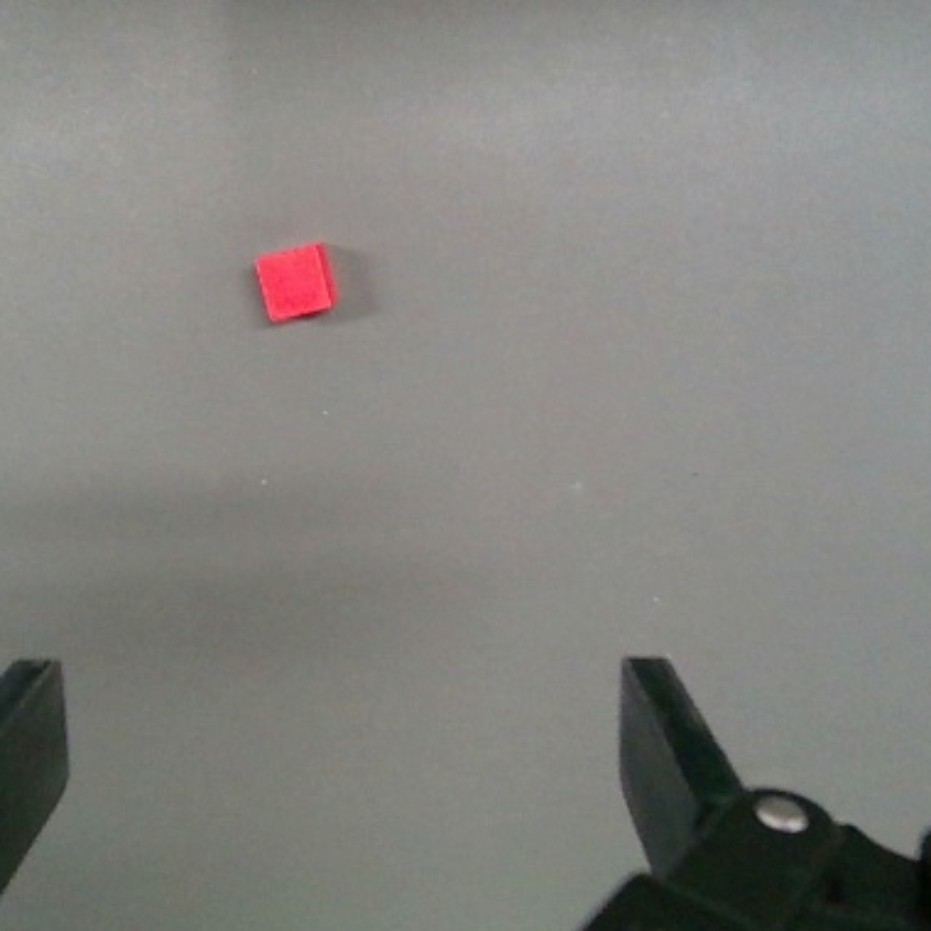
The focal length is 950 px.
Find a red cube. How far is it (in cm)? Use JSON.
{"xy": [295, 275], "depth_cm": 55.5}
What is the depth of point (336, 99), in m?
0.551
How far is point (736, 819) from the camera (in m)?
0.105
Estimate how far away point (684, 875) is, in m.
0.094
